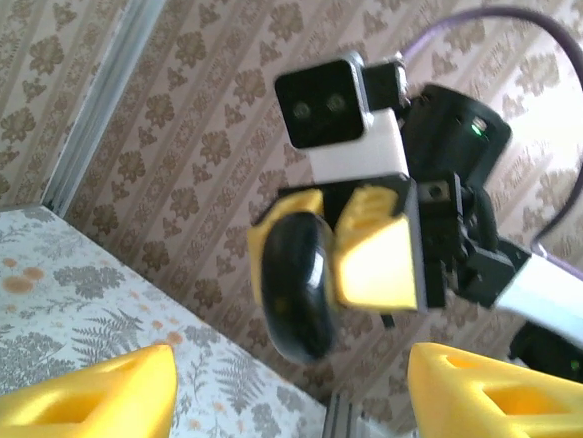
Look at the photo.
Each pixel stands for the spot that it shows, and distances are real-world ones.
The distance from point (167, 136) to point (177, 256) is 25.2 cm.
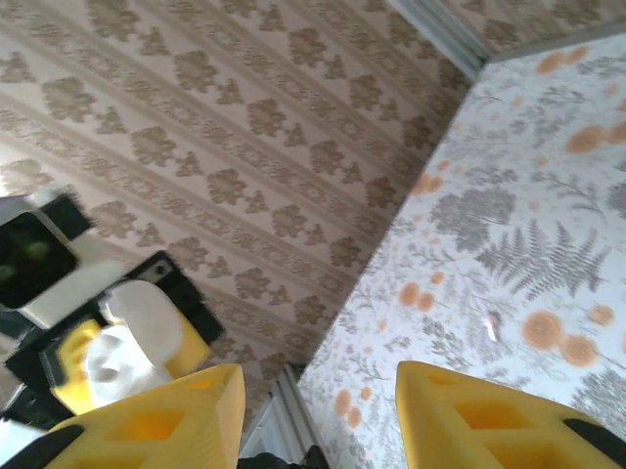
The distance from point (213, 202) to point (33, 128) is 28.9 cm.
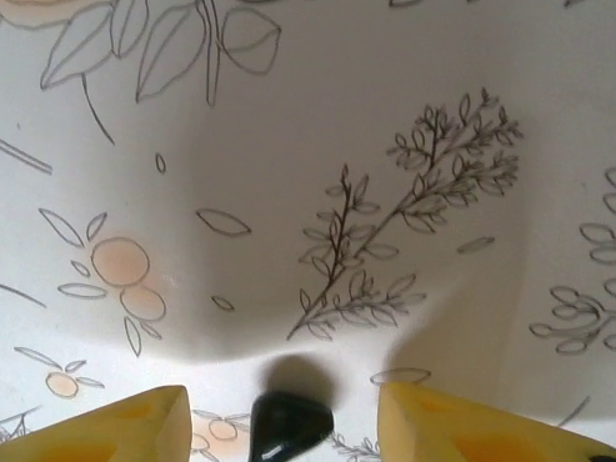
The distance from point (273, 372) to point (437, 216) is 4.7 cm.
